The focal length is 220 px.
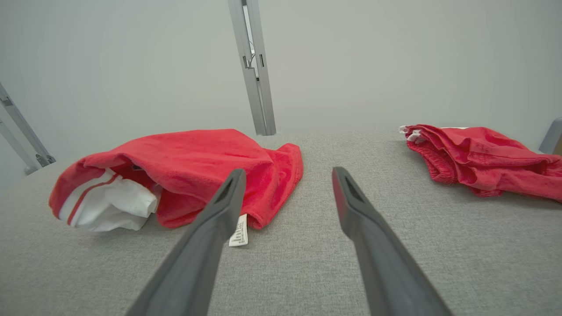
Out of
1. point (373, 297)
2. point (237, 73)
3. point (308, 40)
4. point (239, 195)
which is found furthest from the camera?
point (237, 73)

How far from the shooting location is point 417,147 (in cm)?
30.8

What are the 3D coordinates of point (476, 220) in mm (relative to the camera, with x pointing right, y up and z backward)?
(206, -67, -218)

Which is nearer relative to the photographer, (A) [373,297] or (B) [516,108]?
(A) [373,297]

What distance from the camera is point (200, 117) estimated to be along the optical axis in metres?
0.780

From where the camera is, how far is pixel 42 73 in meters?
0.750

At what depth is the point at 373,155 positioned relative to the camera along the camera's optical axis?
0.342 meters

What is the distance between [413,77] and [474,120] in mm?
272

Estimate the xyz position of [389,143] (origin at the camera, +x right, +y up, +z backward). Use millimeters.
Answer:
(189, 22, -371)

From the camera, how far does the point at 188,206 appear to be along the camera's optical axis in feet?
0.803

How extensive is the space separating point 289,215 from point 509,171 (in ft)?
0.805

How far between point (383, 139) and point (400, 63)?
1.264 ft

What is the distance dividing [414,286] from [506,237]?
23.9 centimetres

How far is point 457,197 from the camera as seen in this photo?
248mm

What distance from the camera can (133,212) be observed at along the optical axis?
0.735ft

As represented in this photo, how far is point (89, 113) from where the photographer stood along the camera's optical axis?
0.817 meters

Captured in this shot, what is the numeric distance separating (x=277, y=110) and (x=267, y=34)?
23.3 cm

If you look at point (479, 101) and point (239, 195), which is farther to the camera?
point (479, 101)

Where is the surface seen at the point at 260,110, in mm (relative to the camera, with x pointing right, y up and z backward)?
(-67, 159, -749)

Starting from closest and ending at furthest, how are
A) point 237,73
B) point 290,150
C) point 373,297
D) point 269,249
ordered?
1. point 373,297
2. point 269,249
3. point 290,150
4. point 237,73

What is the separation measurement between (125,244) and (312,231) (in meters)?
0.215

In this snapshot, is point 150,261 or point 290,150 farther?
point 290,150

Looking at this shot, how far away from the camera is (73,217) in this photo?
215 millimetres
